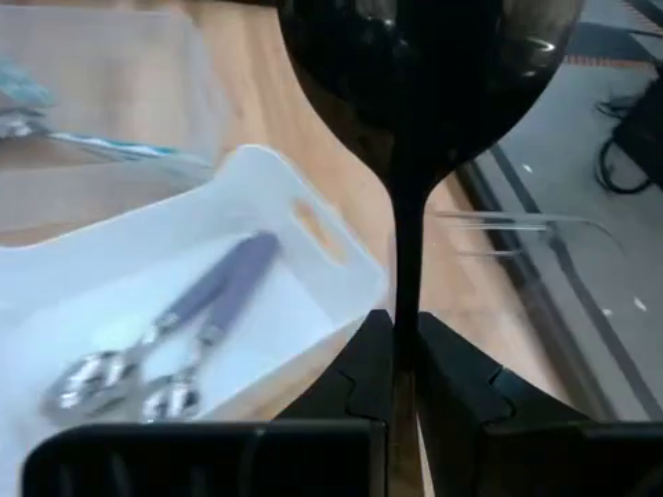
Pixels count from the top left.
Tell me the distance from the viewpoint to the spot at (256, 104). 45.2 cm
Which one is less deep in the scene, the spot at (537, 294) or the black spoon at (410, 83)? the black spoon at (410, 83)
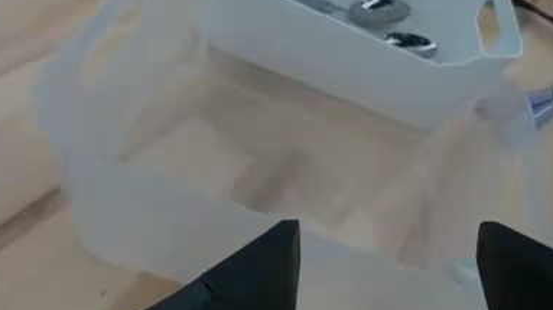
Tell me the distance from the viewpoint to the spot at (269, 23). 27.2 cm
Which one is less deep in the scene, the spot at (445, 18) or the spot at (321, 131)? the spot at (321, 131)
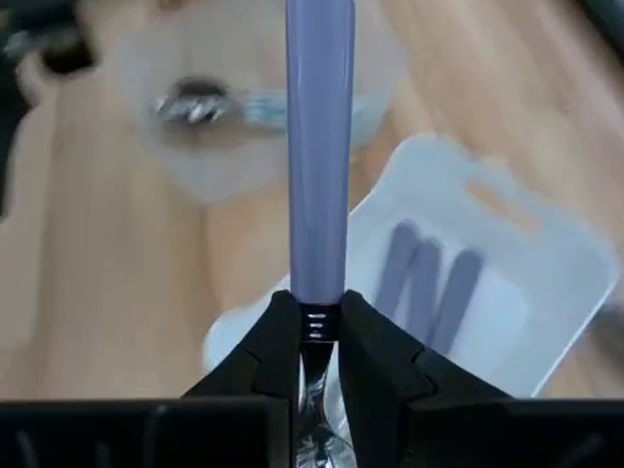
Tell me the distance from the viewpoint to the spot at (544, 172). 35.8 cm
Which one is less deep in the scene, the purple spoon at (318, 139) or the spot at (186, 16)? the purple spoon at (318, 139)
